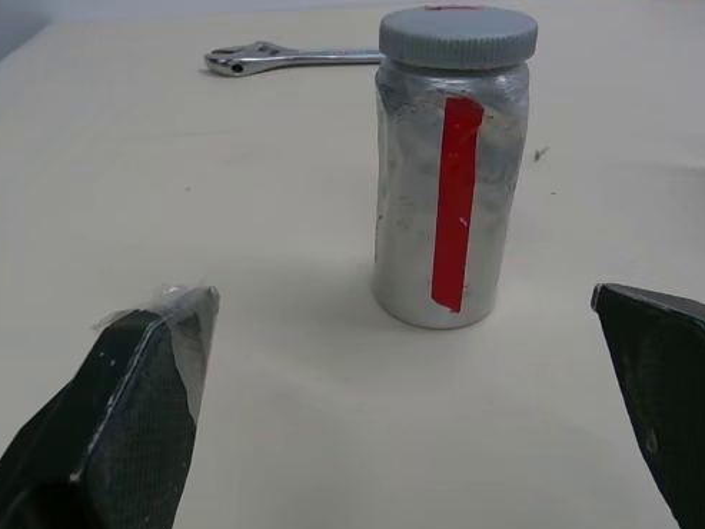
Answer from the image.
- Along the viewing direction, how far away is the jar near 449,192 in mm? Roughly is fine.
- 183 mm
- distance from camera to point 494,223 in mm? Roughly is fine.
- 194 mm
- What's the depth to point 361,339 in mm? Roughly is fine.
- 204 mm
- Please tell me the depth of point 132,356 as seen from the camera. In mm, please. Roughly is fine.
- 68 mm
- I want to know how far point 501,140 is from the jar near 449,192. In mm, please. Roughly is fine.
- 22 mm
